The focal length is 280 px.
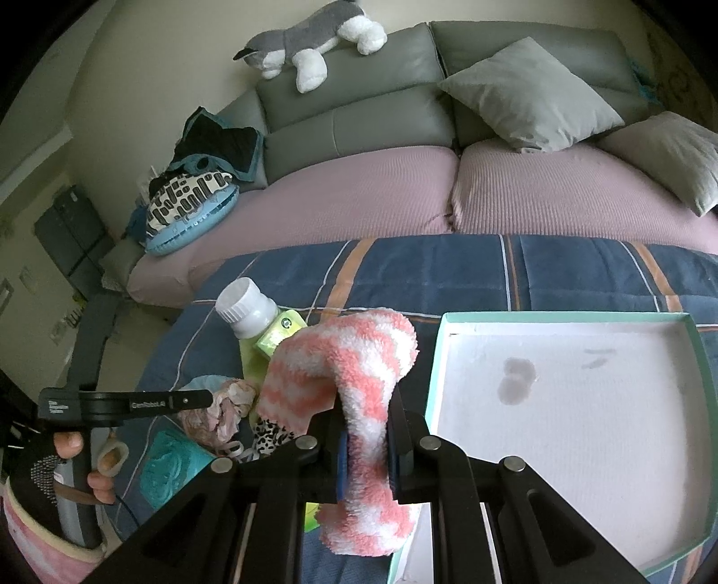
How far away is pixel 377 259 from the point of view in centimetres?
36.3

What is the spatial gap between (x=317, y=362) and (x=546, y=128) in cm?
70.3

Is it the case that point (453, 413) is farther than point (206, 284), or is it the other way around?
point (206, 284)

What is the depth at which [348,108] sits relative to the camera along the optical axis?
762 millimetres

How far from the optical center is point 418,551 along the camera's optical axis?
14.0 cm

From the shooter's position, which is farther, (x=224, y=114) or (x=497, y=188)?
(x=224, y=114)

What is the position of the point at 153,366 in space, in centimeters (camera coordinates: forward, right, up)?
(37.9, -37.0, -8.8)

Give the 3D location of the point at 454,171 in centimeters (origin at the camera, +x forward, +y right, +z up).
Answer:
(62.7, 23.8, 38.2)

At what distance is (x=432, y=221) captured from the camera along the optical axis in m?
0.443

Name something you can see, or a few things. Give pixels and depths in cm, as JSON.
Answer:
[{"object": "fluffy pink-and-white zigzag sock", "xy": [359, 364], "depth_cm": 9.9}, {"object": "shallow mint-green cardboard box", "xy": [442, 355], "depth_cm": 22.7}]

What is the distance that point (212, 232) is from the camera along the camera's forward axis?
784 mm

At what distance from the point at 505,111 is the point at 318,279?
0.614m

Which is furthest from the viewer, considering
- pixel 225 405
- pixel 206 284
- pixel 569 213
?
pixel 206 284

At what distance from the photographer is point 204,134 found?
900mm

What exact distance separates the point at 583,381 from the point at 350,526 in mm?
214

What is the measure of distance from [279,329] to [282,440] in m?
0.105

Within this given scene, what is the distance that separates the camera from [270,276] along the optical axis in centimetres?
43.0

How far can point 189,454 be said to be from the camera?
16.5 cm
